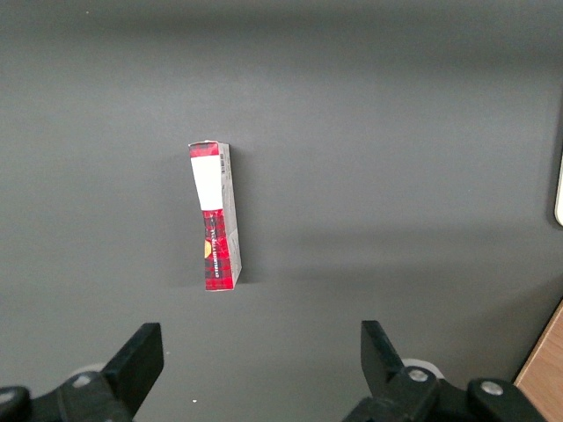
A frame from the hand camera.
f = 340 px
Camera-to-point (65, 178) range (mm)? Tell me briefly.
The depth is 518mm.

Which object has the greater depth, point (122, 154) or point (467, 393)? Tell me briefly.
point (122, 154)

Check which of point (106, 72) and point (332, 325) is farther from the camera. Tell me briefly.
I think point (332, 325).

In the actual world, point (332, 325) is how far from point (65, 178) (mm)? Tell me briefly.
~484mm

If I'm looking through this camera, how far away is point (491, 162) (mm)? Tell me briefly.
It's roughly 516mm from the lens.

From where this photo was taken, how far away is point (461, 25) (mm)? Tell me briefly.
476mm or so.

